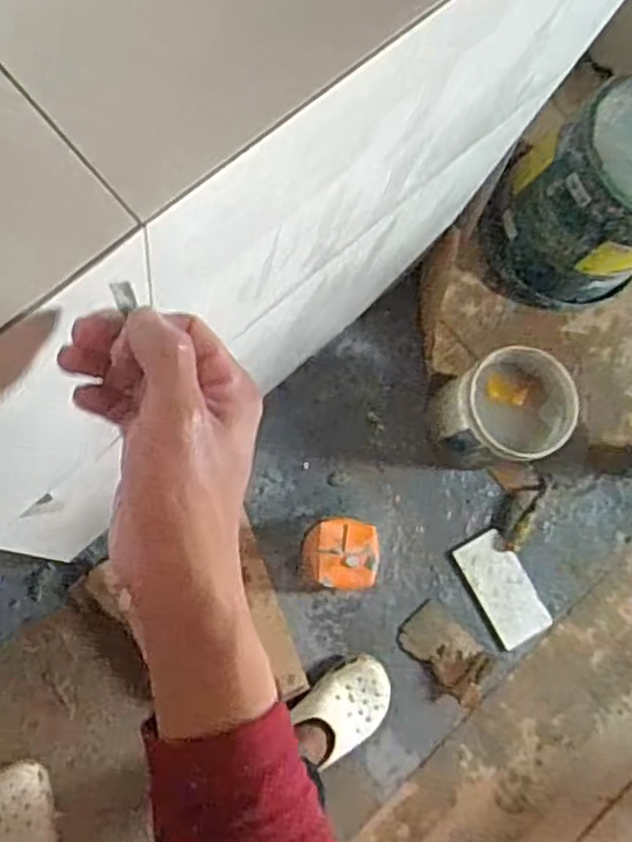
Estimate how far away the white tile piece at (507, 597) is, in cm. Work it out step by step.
Edges: (472, 537), (530, 640)
True span ≈ 20.4 cm
Span in the image = √((530 - 472)² + (640 - 537)²) = 118 px
Focal length ≈ 750 px
Depth = focal length · true span / span in the image = 750 · 20.4 / 118 = 129.7 cm
